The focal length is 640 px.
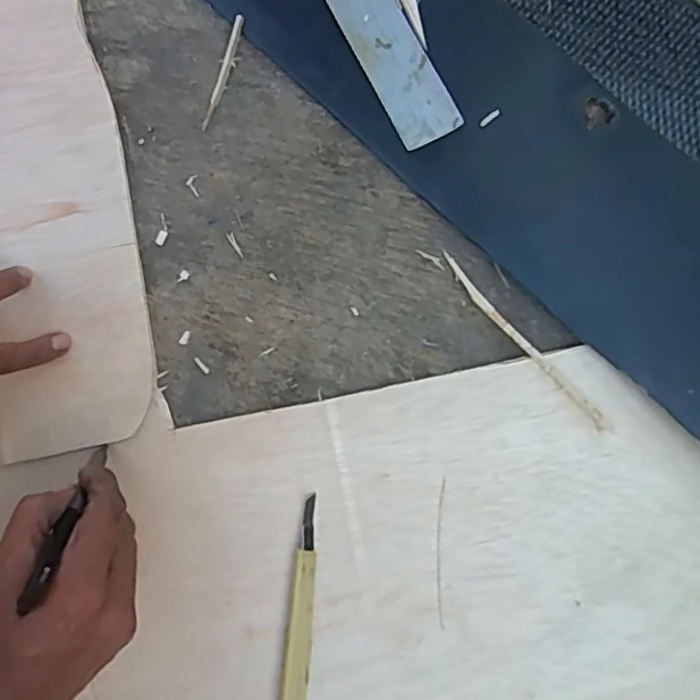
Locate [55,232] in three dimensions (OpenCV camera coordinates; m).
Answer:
(-0.223, -0.091, 0.466)

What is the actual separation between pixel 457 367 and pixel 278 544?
0.18 meters

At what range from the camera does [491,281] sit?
0.50 meters

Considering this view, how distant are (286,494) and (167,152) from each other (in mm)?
272

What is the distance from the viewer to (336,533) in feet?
1.58

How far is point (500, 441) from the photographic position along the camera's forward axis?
0.49m

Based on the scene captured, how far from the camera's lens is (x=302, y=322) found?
0.49 meters

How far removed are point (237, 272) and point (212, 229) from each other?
0.04 m

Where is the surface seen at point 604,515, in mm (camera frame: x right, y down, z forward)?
(178, 110, 490)

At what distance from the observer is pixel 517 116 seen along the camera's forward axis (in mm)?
483

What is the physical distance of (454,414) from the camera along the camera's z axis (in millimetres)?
485

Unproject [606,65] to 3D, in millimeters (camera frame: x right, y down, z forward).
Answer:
(206, -231, 490)

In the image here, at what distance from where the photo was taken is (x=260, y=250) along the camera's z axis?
0.48 meters

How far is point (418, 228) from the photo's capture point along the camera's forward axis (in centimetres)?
49.3

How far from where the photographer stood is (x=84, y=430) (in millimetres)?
466

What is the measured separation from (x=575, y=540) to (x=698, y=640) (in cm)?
10.2

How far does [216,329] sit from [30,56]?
0.26 metres

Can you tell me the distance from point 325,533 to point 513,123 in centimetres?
33.6
